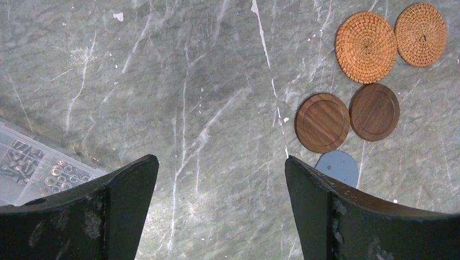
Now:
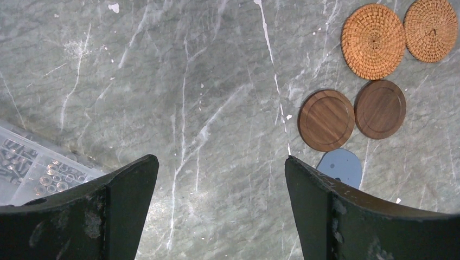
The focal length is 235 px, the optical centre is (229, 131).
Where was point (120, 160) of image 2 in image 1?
[122, 161]
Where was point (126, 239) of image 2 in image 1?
on the gripper
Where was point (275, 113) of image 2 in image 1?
[273, 116]
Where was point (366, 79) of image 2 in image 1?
[360, 83]
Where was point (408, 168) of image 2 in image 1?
[404, 169]
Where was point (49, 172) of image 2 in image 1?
[54, 173]
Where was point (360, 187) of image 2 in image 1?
[358, 188]
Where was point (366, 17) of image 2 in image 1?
[358, 24]
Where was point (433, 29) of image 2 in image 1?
[423, 35]
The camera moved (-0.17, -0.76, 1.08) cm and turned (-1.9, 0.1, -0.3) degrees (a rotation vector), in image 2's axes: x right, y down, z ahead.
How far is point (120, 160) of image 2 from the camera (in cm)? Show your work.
In image 1: (122, 161)
Lens distortion: small
Without the rotation = (122, 161) rotated by (1.9, -0.1, 0.3) degrees = (122, 153)
Shift in y = 153 − 160 = -7 px, too small to triangulate
Depth by eye ≈ 29.4 cm
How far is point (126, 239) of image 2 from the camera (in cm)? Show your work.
In image 1: it moves with the camera, so can't triangulate
Depth by eye ≈ 10.3 cm
